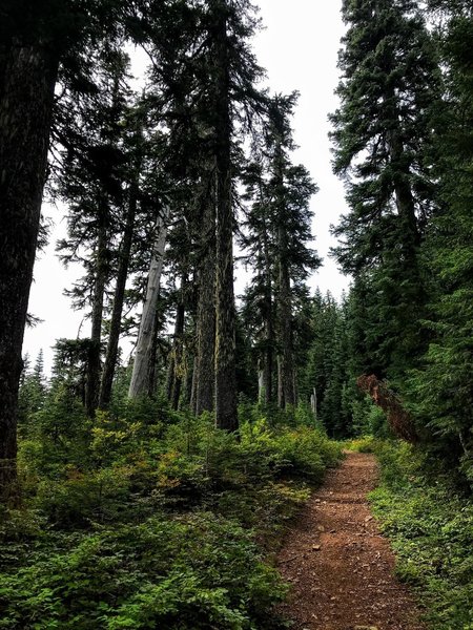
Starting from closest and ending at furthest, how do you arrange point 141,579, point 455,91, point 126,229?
1. point 141,579
2. point 455,91
3. point 126,229

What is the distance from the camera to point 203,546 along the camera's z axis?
4.76m

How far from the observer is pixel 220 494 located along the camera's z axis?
6848 millimetres

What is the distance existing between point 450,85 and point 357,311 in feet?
49.3

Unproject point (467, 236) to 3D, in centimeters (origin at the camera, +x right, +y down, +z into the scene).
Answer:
(380, -129, 662)

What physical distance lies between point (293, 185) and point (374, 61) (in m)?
9.37

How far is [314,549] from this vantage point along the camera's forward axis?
6402 mm

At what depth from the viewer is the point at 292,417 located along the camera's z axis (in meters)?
17.9

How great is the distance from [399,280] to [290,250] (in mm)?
11295

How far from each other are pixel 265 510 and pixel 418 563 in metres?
2.61

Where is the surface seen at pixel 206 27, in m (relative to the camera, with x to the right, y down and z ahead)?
(-0.82, -7.91, 11.07)

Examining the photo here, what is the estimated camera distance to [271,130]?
499 inches

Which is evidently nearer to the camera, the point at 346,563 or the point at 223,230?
the point at 346,563

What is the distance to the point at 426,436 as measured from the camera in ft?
27.4

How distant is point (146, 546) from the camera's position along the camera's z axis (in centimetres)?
441

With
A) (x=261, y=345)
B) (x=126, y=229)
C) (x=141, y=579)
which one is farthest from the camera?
(x=261, y=345)

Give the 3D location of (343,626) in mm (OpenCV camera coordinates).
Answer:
(1136, 3319, 4285)

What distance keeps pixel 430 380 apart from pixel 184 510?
4.71 metres

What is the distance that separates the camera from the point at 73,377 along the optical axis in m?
14.7

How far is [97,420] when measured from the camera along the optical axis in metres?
8.04

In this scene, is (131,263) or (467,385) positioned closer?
(467,385)

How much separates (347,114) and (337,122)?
2188 millimetres
